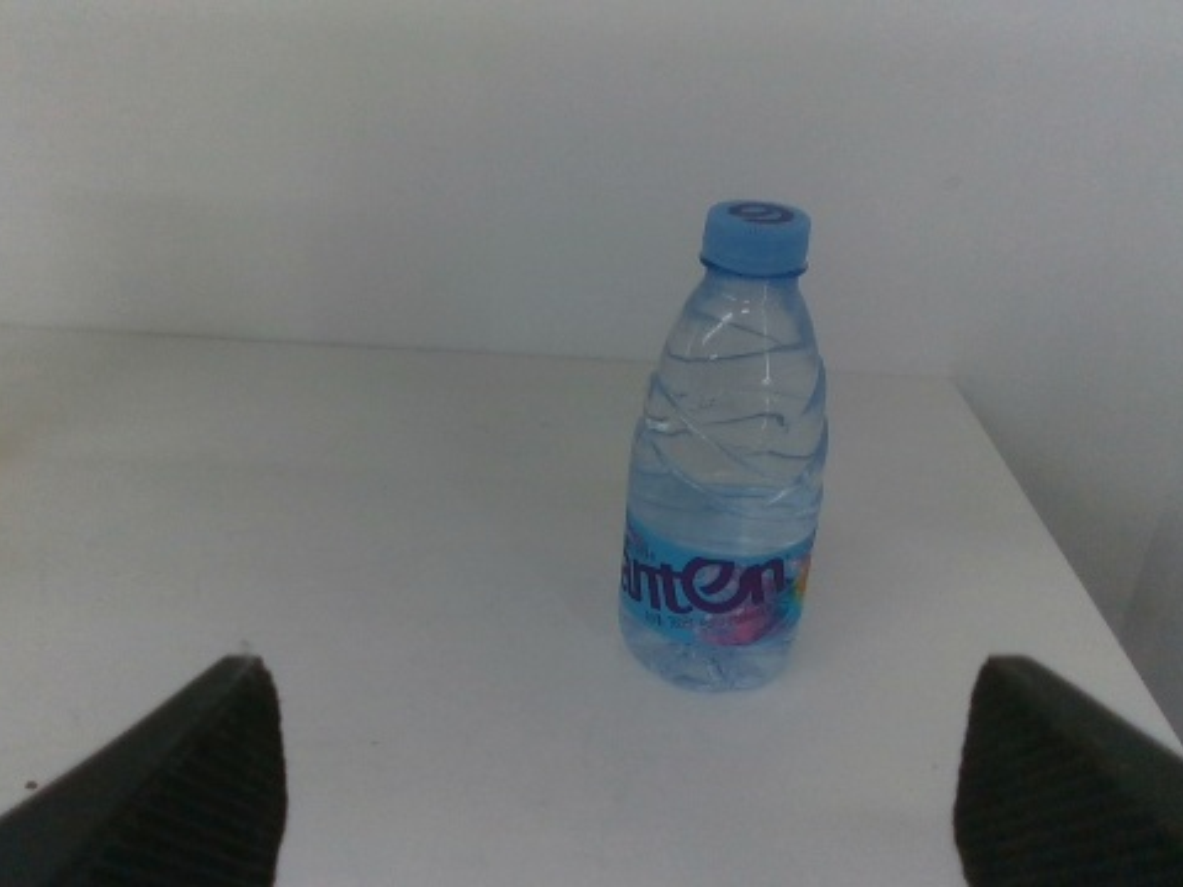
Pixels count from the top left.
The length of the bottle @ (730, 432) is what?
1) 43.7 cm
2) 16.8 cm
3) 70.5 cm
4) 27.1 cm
2

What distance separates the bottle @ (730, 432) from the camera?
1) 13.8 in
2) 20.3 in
1

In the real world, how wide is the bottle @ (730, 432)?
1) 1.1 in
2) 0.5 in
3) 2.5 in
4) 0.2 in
3

